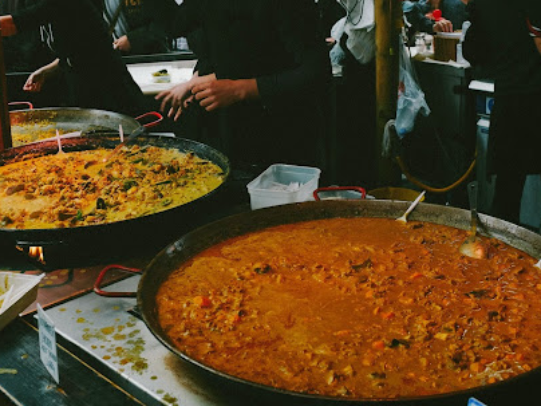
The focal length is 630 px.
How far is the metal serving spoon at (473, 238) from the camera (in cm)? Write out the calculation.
Edges: (469, 183), (480, 259)
Physical size across the view ≈ 24.6 cm
Apparent size = √((480 - 469)² + (259 - 183)²) = 77 px
Depth = focal length × physical size / apparent size = 630 × 24.6 / 77 = 201.3 cm
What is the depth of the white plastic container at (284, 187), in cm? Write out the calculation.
Edges: (247, 189), (319, 178)
Physical size across the view ≈ 29.5 cm
Apparent size = √((319 - 247)² + (189 - 178)²) = 73 px
Depth = focal length × physical size / apparent size = 630 × 29.5 / 73 = 254.6 cm
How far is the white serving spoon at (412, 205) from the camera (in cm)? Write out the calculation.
Edges: (425, 192), (399, 221)
Physical size across the view ≈ 14.3 cm
Apparent size = √((425 - 399)² + (221 - 192)²) = 39 px
Depth = focal length × physical size / apparent size = 630 × 14.3 / 39 = 231.0 cm
